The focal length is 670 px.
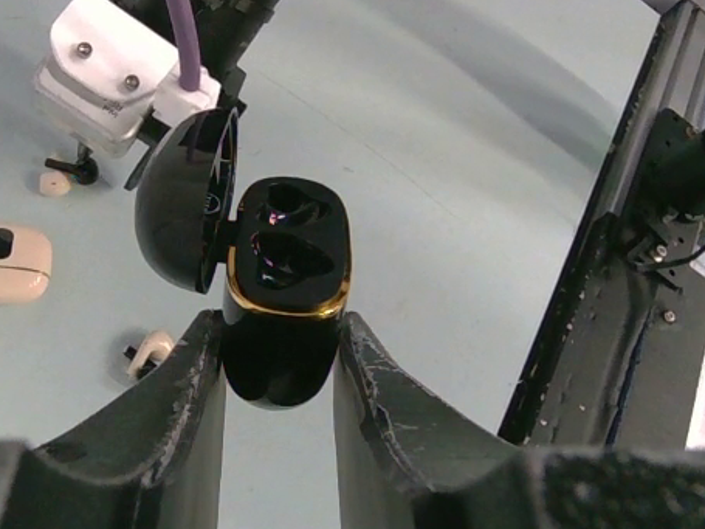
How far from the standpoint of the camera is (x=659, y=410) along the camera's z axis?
525 millimetres

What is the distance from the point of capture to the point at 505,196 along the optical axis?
0.55 metres

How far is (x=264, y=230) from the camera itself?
119 mm

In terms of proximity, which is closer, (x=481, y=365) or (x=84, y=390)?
(x=84, y=390)

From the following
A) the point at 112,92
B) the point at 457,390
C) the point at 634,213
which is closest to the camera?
the point at 112,92

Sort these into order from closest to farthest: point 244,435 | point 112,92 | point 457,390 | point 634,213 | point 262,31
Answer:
1. point 112,92
2. point 244,435
3. point 457,390
4. point 262,31
5. point 634,213

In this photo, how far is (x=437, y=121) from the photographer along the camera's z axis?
0.55 metres

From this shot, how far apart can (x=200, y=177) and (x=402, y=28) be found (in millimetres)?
507

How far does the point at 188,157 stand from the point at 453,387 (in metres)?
0.37

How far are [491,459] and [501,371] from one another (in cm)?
41.7

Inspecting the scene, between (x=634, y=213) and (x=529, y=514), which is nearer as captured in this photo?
(x=529, y=514)

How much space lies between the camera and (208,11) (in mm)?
298

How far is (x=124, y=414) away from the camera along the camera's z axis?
0.294ft

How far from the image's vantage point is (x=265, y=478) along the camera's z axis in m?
0.38

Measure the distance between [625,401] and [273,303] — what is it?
0.46 meters

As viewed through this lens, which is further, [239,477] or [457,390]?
[457,390]

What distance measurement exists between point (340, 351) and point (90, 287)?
294mm

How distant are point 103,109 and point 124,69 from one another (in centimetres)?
1.7

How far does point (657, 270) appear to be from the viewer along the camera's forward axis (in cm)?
58.2

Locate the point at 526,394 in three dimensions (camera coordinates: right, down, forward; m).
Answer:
(0.122, 0.092, 0.492)

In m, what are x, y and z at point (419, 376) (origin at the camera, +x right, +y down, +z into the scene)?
(0.043, 0.074, 0.451)

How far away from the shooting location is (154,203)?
0.12m

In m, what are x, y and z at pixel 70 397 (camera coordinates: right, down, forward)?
(-0.153, 0.072, 0.350)
